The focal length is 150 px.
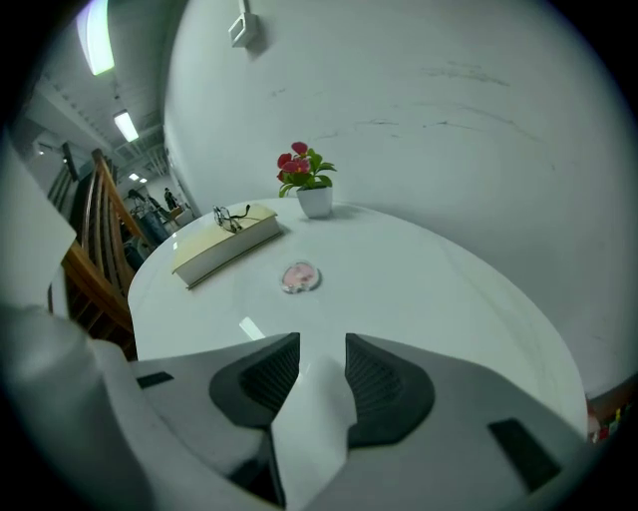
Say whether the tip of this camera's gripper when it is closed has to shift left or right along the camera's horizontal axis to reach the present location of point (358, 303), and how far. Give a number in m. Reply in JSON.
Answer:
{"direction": "right", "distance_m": 0.051}

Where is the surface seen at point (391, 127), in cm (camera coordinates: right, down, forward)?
(12.8, -23.7, 20.3)

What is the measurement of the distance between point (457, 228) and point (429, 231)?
56 millimetres

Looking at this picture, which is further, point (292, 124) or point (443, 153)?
point (292, 124)

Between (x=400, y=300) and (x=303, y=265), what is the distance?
140 millimetres

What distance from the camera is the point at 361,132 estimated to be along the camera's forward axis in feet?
0.792

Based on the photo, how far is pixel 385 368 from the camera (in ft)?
0.199

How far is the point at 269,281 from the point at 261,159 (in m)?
0.501

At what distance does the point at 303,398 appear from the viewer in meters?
0.102

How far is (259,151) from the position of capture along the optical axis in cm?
45.3

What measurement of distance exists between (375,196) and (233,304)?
0.342m

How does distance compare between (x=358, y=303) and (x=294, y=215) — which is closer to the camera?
(x=358, y=303)

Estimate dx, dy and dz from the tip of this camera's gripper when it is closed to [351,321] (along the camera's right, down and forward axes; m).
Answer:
(0.040, 0.013, 0.044)

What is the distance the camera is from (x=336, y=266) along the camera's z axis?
215 mm

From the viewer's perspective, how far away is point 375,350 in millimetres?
77

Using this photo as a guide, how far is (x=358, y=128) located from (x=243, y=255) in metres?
0.345

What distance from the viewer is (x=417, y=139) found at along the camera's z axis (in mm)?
189

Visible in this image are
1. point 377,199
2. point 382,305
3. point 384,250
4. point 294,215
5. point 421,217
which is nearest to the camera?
point 382,305

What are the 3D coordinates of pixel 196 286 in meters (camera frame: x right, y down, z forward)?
(-0.233, 0.052, 0.235)

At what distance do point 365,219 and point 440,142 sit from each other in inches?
7.85

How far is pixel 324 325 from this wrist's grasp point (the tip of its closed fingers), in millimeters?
51

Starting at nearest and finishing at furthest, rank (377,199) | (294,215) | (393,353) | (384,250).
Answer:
(393,353) → (384,250) → (377,199) → (294,215)

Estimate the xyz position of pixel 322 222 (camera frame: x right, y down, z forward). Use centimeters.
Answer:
(0.5, -8.2, 32.4)

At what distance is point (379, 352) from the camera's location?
0.074 meters

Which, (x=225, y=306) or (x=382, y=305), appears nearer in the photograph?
(x=382, y=305)

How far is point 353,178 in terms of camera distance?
319 millimetres

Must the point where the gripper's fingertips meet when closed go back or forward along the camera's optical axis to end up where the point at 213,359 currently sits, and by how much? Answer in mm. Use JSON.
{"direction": "back", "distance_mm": 48}
